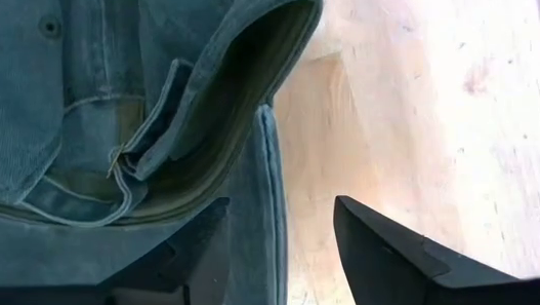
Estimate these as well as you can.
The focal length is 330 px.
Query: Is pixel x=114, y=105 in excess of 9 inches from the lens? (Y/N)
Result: N
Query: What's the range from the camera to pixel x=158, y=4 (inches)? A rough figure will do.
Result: 6 inches
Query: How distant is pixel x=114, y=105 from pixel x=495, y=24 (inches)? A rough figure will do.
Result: 7 inches
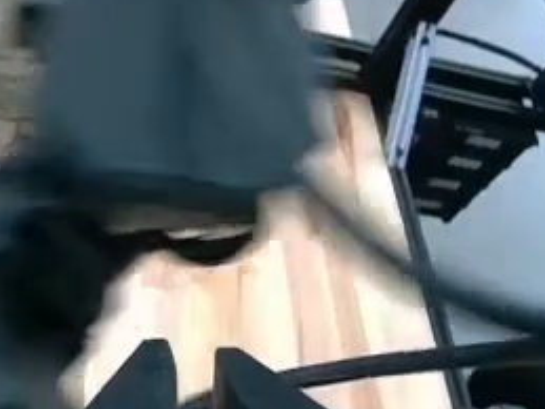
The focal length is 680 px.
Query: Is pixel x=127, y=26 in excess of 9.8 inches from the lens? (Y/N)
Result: N
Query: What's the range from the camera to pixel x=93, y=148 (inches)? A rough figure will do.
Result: 6 inches
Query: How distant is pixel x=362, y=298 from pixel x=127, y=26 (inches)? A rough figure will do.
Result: 26 inches
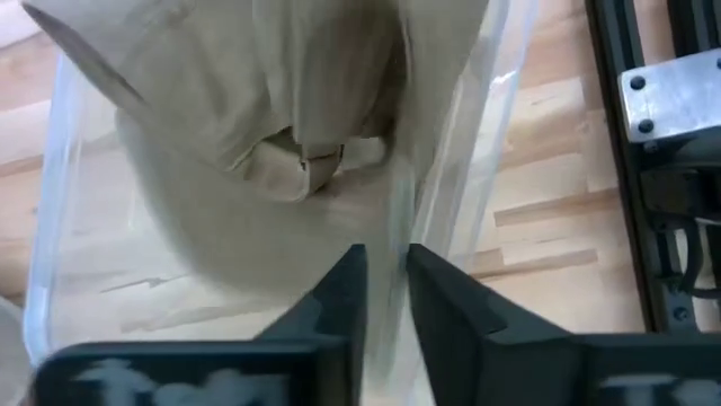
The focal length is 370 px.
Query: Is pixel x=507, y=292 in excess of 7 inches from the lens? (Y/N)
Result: Y
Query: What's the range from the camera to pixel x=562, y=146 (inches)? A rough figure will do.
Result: 11 inches
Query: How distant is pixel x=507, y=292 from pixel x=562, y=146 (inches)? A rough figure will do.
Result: 5 inches
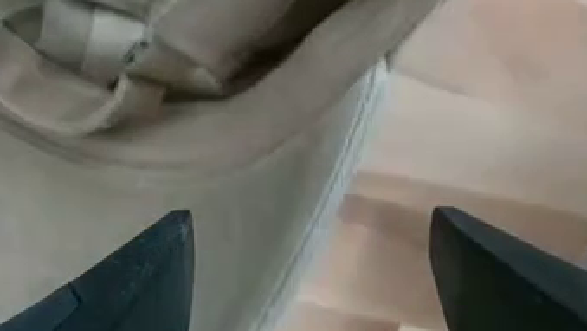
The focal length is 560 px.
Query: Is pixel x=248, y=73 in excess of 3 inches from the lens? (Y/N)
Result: Y
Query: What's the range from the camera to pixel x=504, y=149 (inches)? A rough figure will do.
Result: 9 inches
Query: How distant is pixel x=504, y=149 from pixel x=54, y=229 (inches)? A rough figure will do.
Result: 7 inches
